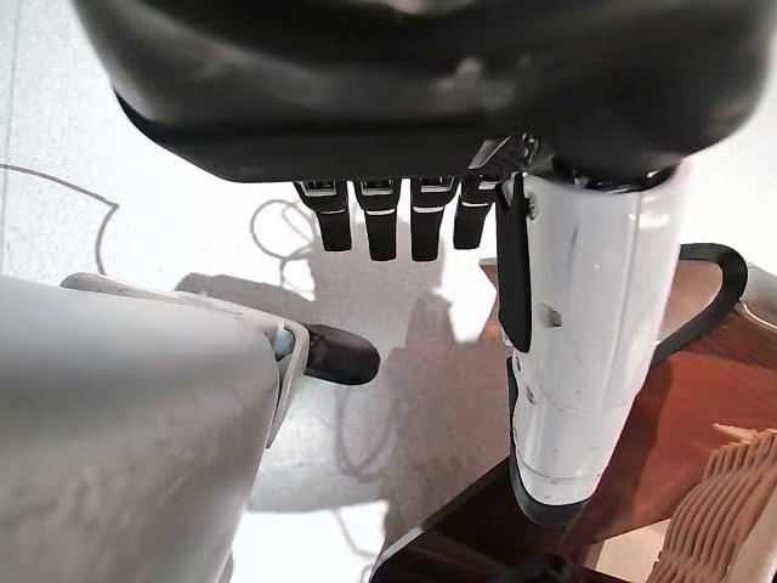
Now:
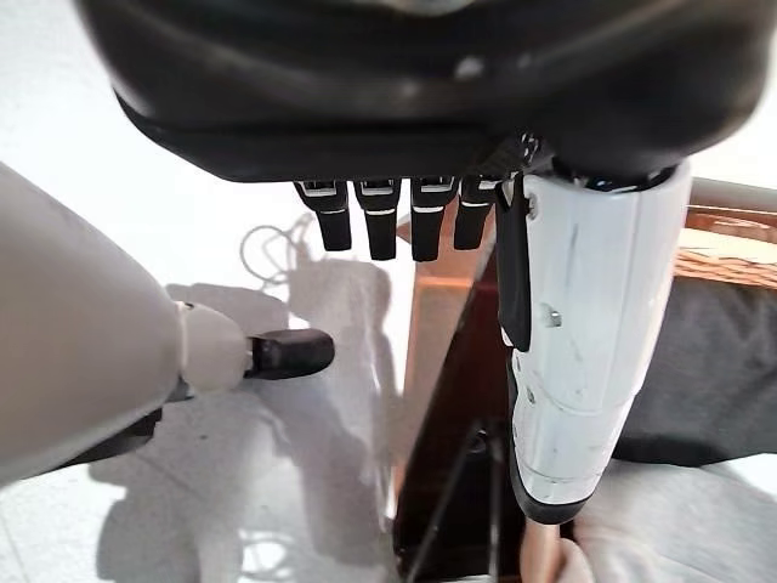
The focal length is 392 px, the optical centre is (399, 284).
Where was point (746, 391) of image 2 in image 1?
out of view
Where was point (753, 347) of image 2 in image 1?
out of view
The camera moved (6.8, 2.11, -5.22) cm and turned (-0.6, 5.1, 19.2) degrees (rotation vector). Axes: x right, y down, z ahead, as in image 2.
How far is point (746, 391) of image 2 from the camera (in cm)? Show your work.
In image 1: out of view, so can't triangulate
Estimated depth ≈ 20.7 cm
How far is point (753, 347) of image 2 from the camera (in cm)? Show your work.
In image 1: out of view, so can't triangulate
Estimated depth ≈ 21.2 cm
